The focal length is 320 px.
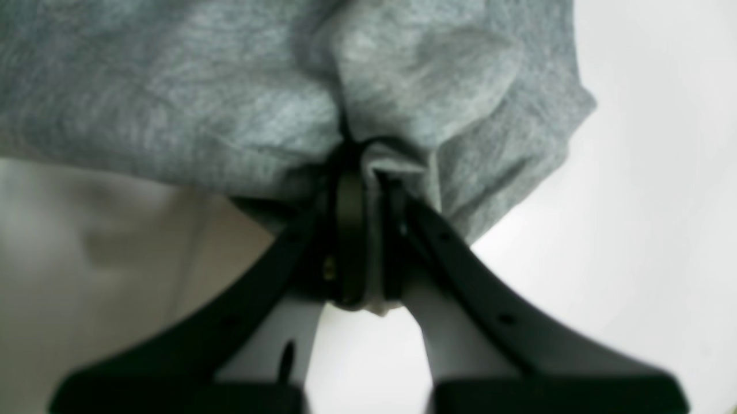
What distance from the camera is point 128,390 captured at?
39 mm

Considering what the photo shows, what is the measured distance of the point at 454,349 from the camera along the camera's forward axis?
71 mm

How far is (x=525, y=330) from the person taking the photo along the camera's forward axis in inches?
2.22

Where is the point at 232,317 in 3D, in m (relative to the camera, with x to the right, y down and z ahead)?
(-0.025, 0.021, 0.059)

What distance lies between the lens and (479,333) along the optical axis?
0.058 m

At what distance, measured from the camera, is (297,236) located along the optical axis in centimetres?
8.7

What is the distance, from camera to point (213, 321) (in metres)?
0.058

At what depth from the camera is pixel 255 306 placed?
0.202 feet

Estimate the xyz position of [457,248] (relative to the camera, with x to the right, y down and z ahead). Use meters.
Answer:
(0.022, 0.010, 0.080)

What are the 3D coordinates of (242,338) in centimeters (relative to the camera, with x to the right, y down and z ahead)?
(-2.2, 2.2, 5.4)

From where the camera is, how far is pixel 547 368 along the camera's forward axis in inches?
1.89

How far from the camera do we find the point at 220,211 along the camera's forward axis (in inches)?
5.66
